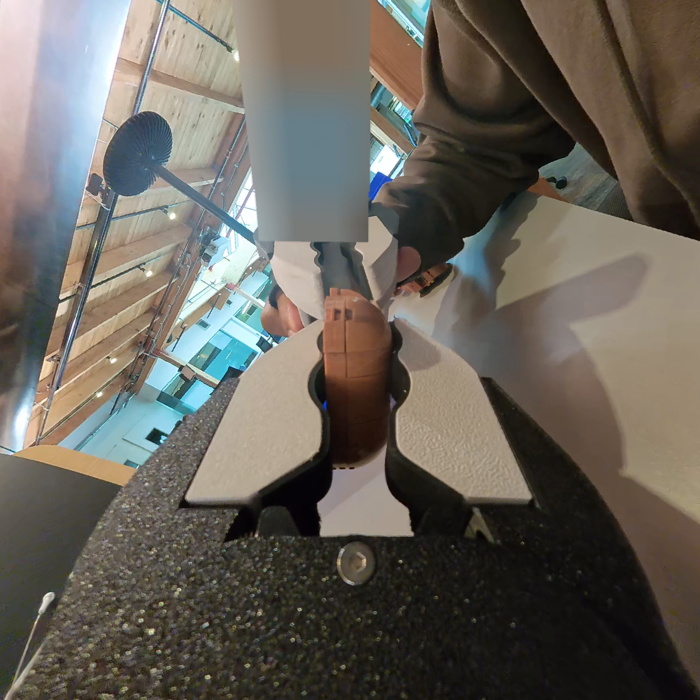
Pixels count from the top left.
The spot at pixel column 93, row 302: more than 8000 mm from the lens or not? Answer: no
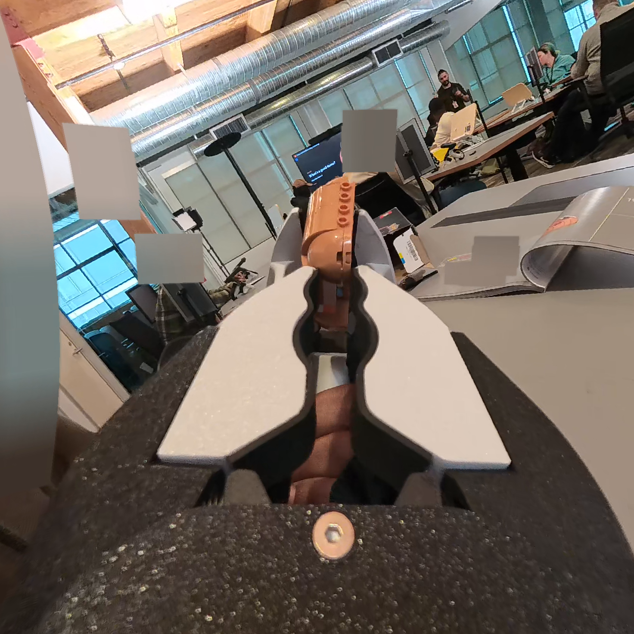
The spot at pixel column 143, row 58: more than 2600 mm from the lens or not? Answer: yes
